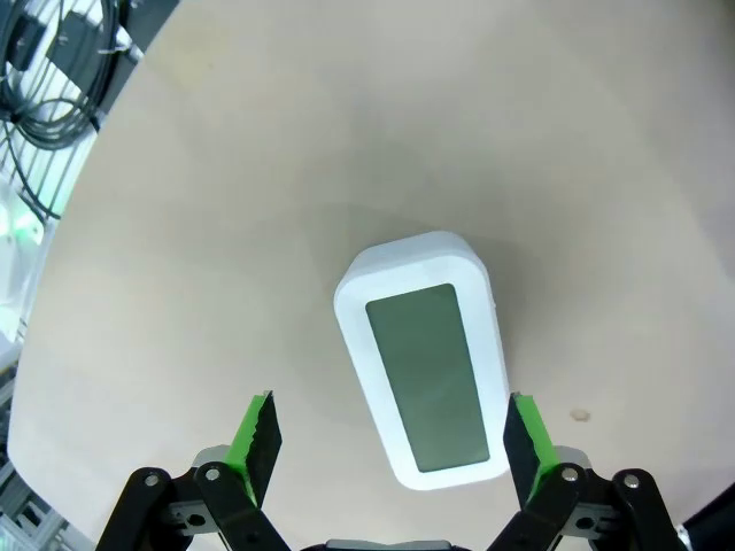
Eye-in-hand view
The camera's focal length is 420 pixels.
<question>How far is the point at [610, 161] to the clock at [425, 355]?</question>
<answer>14.3 centimeters</answer>
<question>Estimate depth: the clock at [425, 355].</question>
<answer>19.0 centimeters</answer>
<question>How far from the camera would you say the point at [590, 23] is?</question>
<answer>16.6 centimeters</answer>
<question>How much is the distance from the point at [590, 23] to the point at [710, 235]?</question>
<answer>14.6 centimeters</answer>
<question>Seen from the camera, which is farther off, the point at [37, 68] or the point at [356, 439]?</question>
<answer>the point at [37, 68]</answer>
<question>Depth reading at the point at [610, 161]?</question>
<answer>19.1 centimeters</answer>
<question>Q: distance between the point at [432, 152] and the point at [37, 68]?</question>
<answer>48.4 centimeters</answer>
